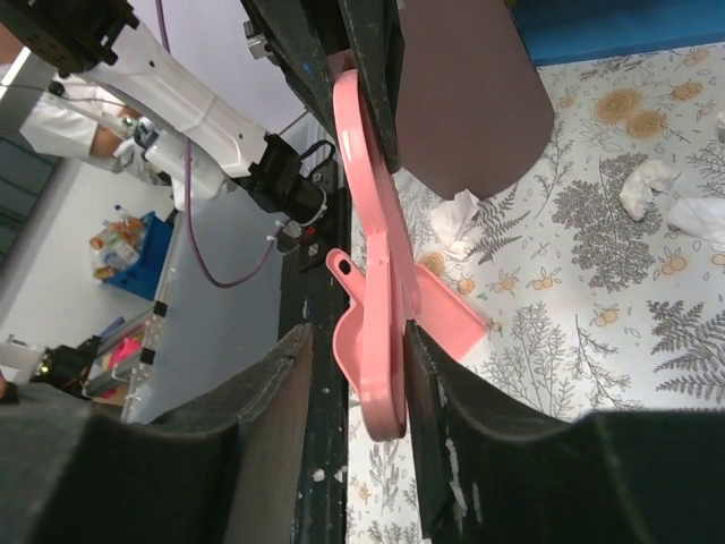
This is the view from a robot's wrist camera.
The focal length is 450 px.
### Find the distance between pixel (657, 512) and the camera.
roughly 2.9 cm

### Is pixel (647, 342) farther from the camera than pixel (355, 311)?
no

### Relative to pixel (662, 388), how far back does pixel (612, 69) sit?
roughly 14.0 cm

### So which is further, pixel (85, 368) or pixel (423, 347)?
pixel (85, 368)

